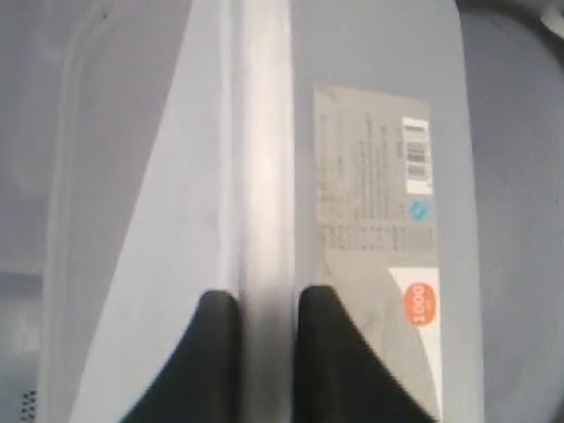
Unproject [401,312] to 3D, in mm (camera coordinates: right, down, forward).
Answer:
(23, 19, 140)

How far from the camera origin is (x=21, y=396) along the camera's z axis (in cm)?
34.9

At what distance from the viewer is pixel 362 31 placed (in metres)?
0.143

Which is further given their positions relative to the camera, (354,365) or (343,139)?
(343,139)

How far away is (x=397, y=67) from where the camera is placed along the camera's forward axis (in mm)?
147

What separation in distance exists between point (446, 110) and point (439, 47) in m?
0.015

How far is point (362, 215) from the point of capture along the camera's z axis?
0.447 ft

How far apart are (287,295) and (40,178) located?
28.8 centimetres

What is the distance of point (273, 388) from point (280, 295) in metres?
0.013

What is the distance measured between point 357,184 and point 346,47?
0.089 feet

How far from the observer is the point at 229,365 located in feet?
0.312

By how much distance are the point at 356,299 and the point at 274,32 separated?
0.050 metres

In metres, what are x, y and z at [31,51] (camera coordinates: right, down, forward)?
(-0.121, -0.077, 0.340)

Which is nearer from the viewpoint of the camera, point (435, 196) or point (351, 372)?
point (351, 372)

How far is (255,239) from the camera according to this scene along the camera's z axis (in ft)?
0.365

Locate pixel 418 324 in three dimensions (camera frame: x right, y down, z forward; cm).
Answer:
(2.7, 2.2, 14.3)

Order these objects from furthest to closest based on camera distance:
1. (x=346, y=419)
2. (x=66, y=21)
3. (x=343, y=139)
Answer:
(x=66, y=21) → (x=343, y=139) → (x=346, y=419)

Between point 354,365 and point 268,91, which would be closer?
point 354,365

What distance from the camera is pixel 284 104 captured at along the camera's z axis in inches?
4.59

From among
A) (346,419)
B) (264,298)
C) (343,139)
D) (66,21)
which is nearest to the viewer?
(346,419)

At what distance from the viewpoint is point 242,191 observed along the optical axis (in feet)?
0.368

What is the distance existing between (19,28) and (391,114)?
0.816 ft

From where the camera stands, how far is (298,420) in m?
0.105
